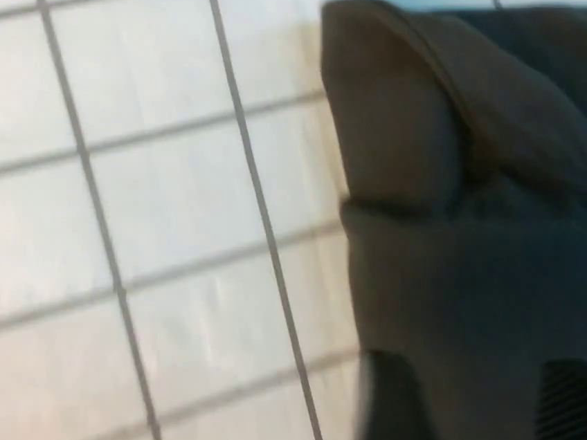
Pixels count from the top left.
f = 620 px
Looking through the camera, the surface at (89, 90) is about 18.9 centimetres away.
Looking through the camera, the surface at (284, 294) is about 20.8 centimetres away.
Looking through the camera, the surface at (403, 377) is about 10.6 centimetres away.
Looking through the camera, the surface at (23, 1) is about 18.2 centimetres away.
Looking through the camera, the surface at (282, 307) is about 20.8 centimetres away.
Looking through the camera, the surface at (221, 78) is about 20.1 centimetres away.
